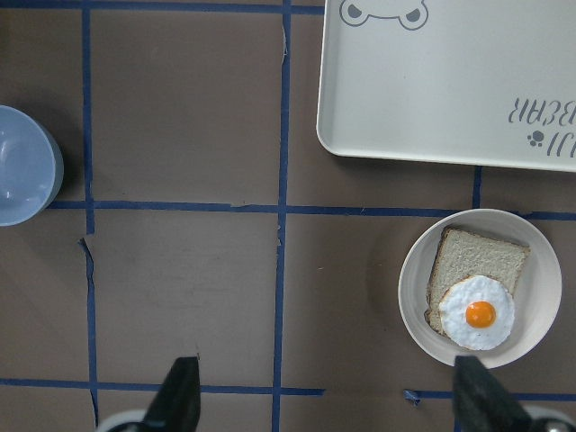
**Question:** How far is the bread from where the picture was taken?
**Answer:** approx. 50.3 centimeters

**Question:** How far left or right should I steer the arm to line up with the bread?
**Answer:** 19.7 centimeters right

